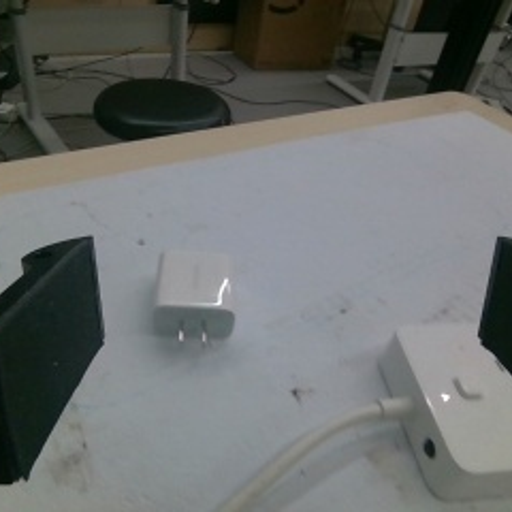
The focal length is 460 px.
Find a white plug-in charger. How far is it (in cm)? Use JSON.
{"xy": [195, 282], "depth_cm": 27.3}
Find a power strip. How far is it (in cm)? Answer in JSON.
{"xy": [493, 451], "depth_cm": 21.4}
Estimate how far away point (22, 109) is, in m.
1.671
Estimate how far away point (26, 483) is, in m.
0.202
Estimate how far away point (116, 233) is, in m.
0.337
